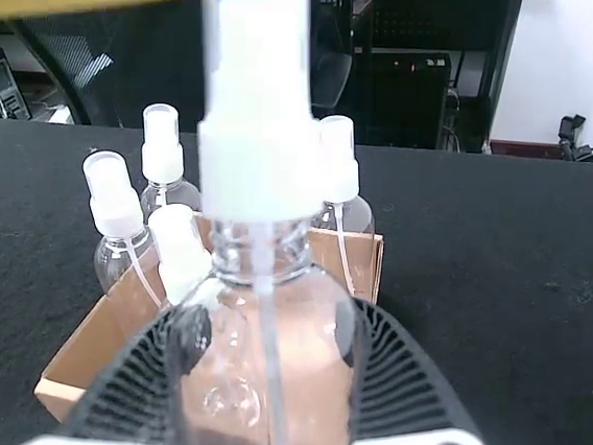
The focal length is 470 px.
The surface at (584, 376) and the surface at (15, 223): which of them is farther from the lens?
Looks like the surface at (15, 223).
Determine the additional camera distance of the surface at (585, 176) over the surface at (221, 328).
The surface at (585, 176) sits 29.7 centimetres further back.
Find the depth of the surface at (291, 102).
Looks like 9.5 centimetres.
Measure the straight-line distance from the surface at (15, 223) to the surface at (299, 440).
~39.1 centimetres
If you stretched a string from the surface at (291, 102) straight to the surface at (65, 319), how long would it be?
roughly 28.8 centimetres
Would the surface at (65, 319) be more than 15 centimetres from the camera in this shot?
Yep.
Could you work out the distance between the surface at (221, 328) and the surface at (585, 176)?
Somewhere around 39.8 centimetres.
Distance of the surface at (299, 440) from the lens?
Close to 10.4 centimetres.
